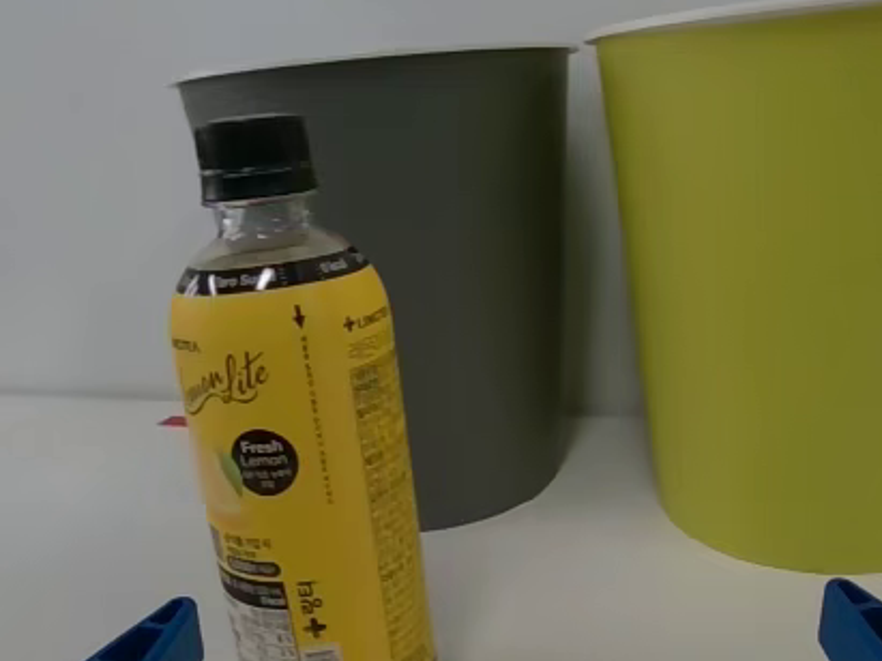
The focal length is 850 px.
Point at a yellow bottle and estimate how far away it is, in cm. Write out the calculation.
Location: (288, 363)
Endpoints: (197, 470), (404, 433)
Apparent size = sqrt((404 - 197)**2 + (470 - 433)**2) = 210 px
Real size ~ 6.0 cm
Depth = focal length * real size / apparent size = 850 * 6.0 / 210 = 24.3 cm
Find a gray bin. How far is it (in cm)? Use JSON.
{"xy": [460, 187], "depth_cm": 37.1}
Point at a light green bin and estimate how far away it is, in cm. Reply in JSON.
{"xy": [831, 265], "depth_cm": 31.0}
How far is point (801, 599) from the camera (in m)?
0.345
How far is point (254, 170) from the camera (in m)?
0.221
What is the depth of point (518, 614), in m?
0.352
